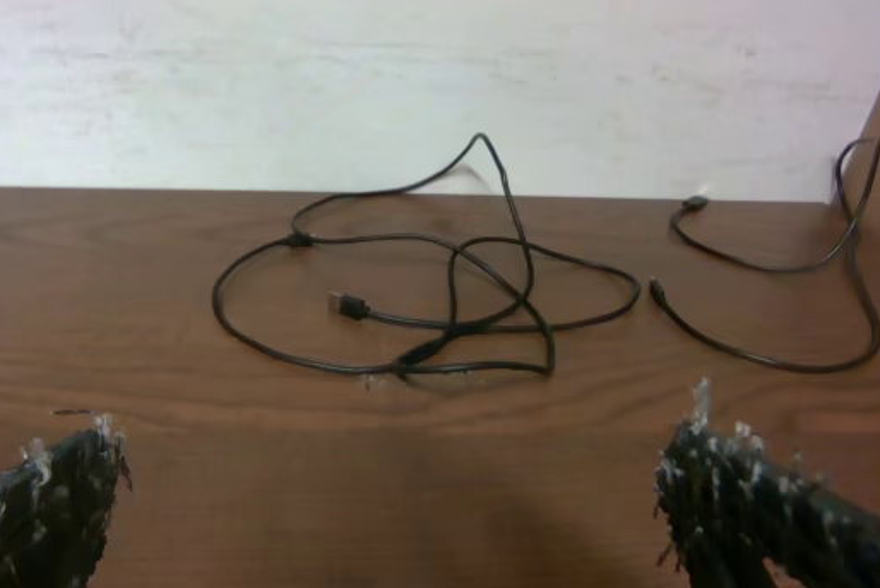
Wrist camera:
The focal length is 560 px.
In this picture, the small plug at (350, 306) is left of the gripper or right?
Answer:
left
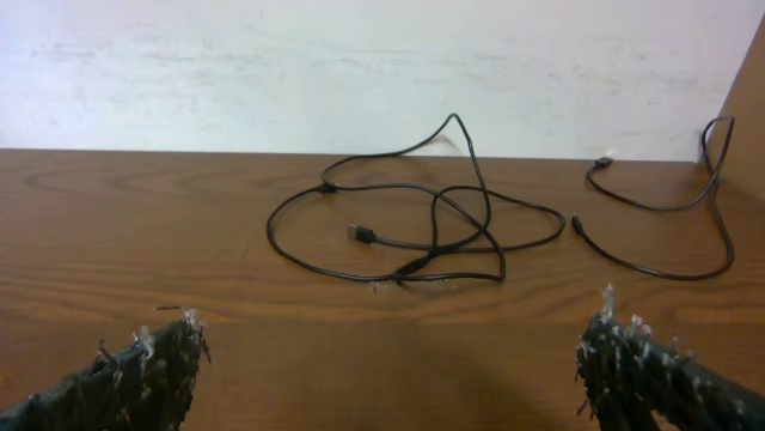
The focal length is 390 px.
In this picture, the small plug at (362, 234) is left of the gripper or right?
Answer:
left
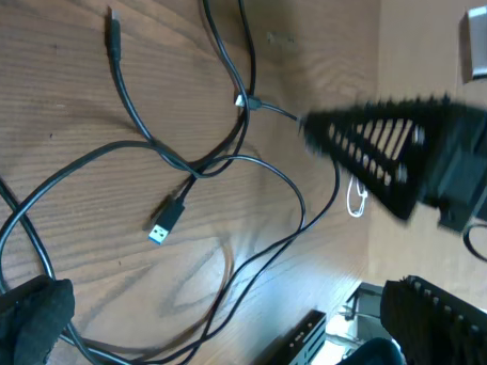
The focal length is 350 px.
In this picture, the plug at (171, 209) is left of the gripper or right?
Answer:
left
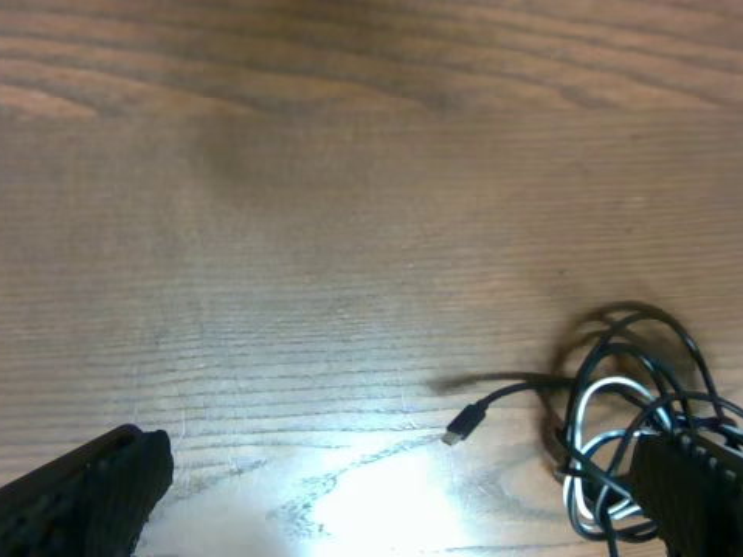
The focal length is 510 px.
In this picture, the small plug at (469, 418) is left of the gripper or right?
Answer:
right
